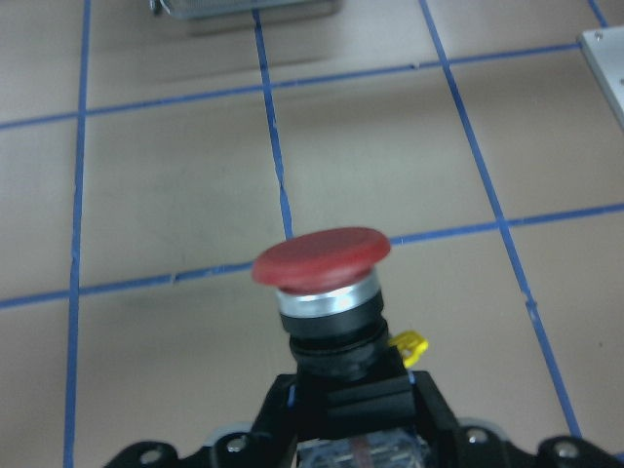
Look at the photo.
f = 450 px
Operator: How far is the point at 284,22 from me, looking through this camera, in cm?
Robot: 63.6cm
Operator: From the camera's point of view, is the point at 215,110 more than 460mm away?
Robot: Yep
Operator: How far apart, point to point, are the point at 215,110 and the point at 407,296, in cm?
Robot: 33.2cm
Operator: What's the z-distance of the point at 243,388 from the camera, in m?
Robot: 0.447m
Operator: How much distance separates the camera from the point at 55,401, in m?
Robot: 0.444m
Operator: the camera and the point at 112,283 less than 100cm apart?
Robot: Yep
